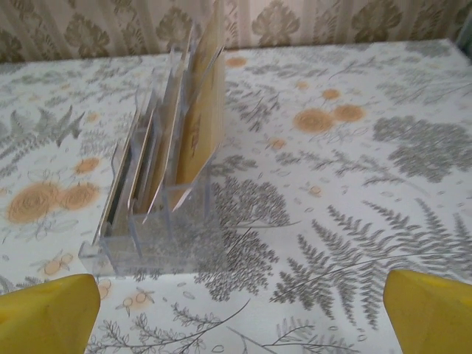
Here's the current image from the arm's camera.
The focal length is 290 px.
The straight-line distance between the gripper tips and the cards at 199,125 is 9.5 cm.
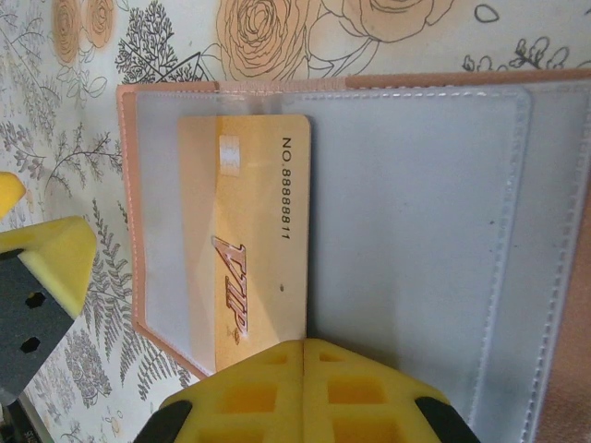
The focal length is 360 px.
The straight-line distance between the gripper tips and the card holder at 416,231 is 4.4 cm.
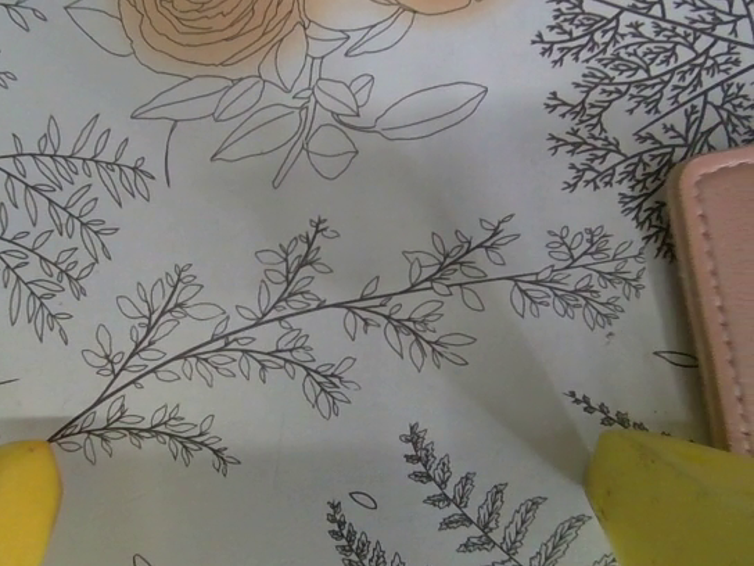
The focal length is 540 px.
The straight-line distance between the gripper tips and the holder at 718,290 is 7.0 cm.
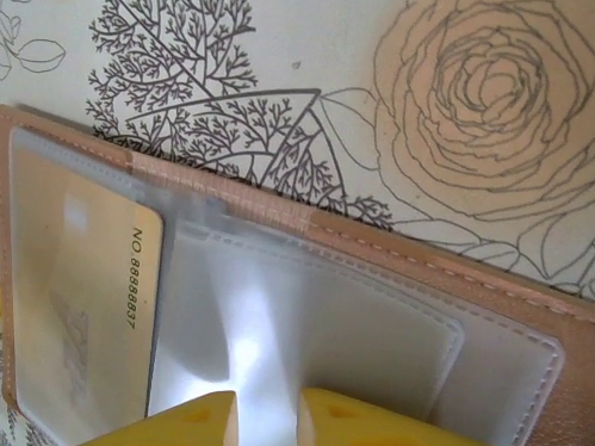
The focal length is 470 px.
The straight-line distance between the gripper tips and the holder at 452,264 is 4.6 cm.
